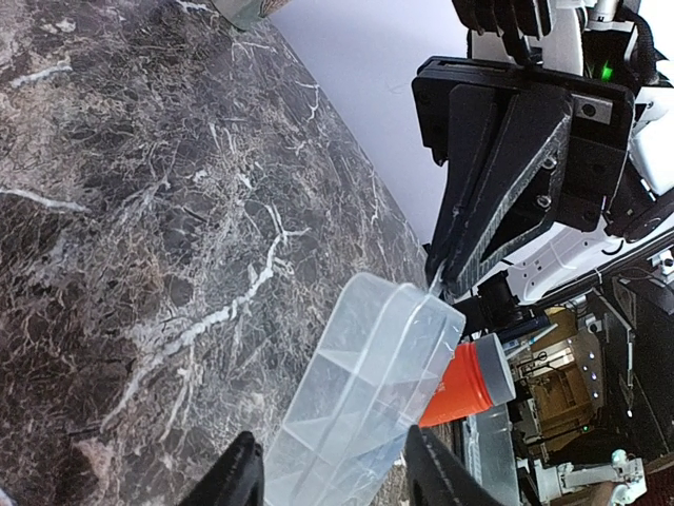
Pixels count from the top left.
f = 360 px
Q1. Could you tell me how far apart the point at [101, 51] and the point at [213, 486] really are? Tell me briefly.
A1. The distance is about 0.228 meters.

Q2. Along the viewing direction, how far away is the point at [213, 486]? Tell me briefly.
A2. Depth: 0.062 meters.

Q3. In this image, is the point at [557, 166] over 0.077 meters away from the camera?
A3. Yes.

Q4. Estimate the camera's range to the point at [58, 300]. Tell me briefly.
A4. I'd estimate 0.105 meters.

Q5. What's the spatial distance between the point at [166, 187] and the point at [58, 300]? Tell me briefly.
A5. Close to 0.092 meters.

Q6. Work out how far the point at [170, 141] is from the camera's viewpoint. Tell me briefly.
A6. That's 0.194 meters.

